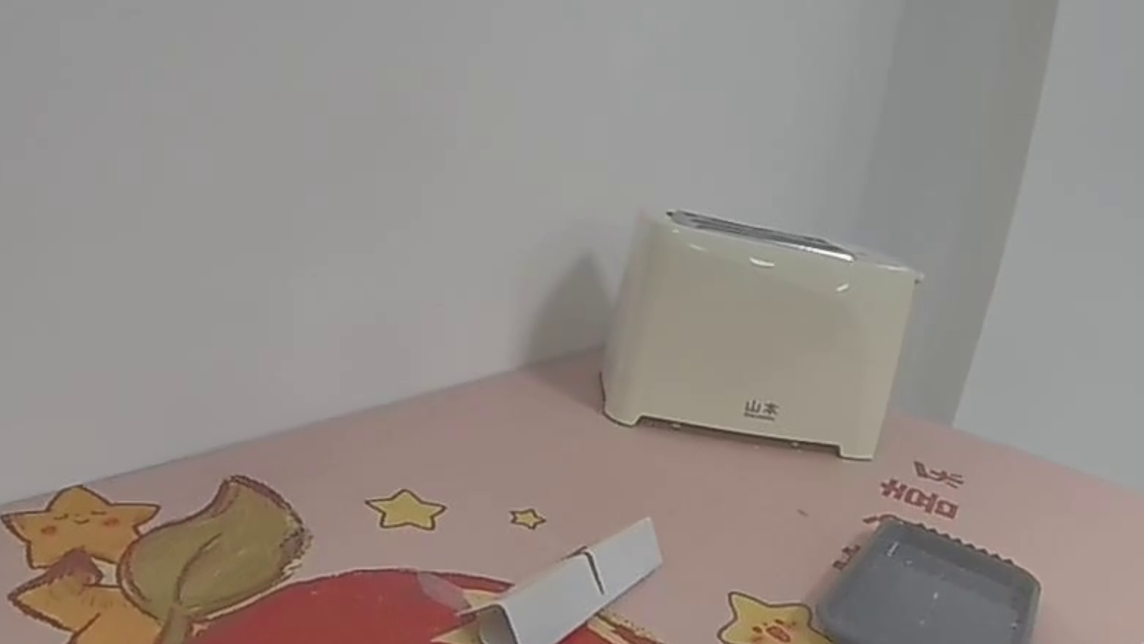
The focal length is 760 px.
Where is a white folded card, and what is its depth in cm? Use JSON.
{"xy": [572, 590], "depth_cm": 32.7}
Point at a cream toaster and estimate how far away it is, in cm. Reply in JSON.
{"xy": [760, 332], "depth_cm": 56.6}
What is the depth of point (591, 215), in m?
0.691
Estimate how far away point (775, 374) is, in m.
0.573
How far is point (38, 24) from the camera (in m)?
0.273
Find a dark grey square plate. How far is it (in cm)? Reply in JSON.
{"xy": [924, 608], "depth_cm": 38.1}
